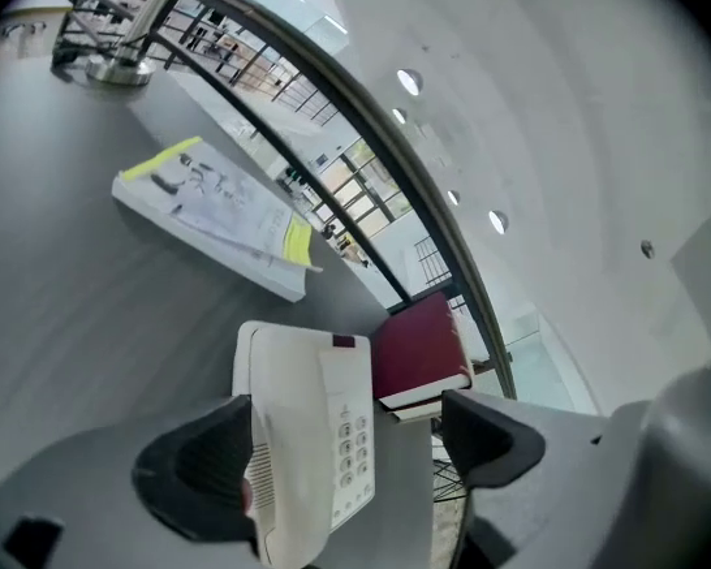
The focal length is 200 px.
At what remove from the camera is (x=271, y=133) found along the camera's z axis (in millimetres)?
434

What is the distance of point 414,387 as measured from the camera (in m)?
0.291

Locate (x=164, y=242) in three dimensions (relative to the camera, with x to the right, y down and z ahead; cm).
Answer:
(-21.0, -5.1, 16.4)

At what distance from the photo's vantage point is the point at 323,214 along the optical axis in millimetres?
7939

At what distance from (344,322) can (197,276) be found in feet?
0.876

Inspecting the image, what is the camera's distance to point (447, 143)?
16.282 feet

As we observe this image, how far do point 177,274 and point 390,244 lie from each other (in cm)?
832.9

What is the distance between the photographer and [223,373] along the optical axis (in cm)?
16.1

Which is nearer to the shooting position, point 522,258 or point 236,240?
point 236,240

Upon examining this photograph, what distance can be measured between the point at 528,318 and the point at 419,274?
3.403 meters

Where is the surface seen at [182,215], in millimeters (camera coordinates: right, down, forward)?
(-195, -83, 175)

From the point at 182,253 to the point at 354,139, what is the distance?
26.079 feet

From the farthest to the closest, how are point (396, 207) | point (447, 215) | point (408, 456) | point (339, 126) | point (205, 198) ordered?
point (396, 207)
point (339, 126)
point (447, 215)
point (408, 456)
point (205, 198)

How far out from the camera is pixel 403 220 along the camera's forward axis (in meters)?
7.662

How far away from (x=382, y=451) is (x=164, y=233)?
1.497 feet

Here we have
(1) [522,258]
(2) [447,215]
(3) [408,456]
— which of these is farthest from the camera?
(1) [522,258]

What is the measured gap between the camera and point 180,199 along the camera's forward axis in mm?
179

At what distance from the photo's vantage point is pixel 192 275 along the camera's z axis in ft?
0.583

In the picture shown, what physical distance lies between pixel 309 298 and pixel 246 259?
132mm

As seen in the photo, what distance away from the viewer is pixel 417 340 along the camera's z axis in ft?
1.241

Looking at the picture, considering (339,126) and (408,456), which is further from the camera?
(339,126)

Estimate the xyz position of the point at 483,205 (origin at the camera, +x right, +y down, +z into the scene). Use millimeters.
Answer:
(4005, -2526, 5449)

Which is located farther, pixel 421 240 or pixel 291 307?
pixel 421 240
